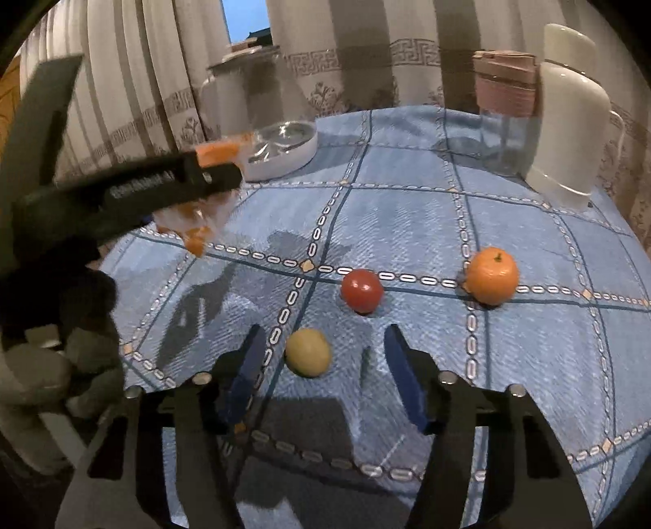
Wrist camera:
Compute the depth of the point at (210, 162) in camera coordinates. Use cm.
The depth is 13.4 centimetres.
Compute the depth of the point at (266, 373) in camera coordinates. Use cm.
The depth is 14.5 centimetres.
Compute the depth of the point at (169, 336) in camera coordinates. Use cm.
The depth is 17.1 centimetres.
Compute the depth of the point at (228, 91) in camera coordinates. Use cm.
The depth is 27.0 centimetres.
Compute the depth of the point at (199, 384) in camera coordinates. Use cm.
The depth is 7.1 centimetres.
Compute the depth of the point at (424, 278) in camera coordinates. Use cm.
The depth is 17.4 centimetres.
